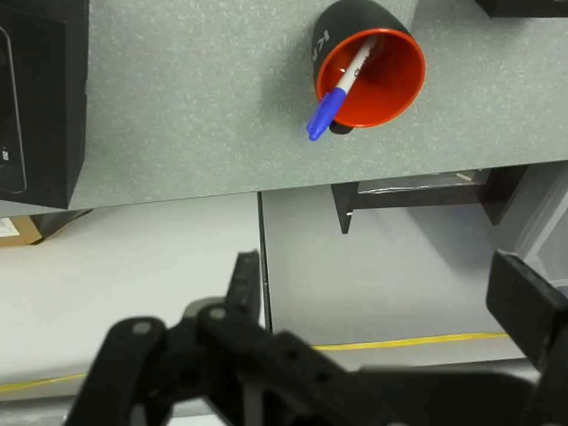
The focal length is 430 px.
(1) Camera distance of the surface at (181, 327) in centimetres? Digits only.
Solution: 11.8
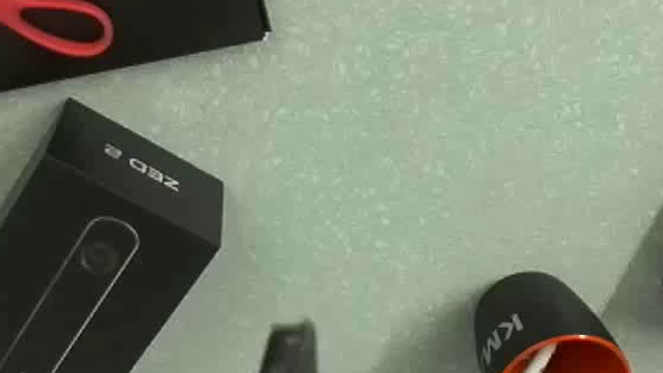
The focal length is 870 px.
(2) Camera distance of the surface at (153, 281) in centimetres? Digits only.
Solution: 48.0
